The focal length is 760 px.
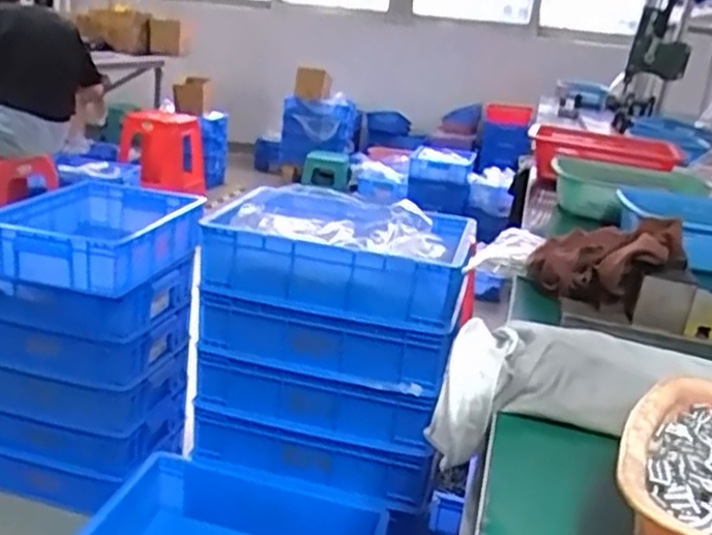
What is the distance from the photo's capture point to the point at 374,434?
1.186m

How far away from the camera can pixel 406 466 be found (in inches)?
46.67

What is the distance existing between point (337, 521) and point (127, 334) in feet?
1.714

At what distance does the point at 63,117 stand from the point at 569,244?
2119mm

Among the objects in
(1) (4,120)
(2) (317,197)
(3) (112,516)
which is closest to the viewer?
(3) (112,516)

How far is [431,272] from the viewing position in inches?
42.97

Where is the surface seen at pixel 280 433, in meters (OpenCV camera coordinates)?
(-0.120, 0.265, 1.220)

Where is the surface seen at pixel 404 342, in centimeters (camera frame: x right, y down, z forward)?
(7.1, 11.1, 113.1)

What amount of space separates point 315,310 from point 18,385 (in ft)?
2.269

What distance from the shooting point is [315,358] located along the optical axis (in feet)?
3.872

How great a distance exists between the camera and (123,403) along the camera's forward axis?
1.438m

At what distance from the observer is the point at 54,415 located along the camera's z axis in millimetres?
1462

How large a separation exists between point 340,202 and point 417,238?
0.751 feet

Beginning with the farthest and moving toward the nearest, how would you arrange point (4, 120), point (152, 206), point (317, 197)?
point (4, 120)
point (152, 206)
point (317, 197)

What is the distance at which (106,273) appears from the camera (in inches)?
52.29

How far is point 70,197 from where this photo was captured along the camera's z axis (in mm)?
1621

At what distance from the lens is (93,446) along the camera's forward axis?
1467 mm

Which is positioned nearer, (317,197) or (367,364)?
(367,364)

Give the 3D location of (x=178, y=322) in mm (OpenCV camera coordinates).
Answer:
(-376, 116, 1604)

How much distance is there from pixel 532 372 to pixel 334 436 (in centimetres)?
62.3

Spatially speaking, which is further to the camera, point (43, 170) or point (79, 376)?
point (43, 170)

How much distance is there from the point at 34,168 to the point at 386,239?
69.02 inches

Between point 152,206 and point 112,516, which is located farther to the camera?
point 152,206
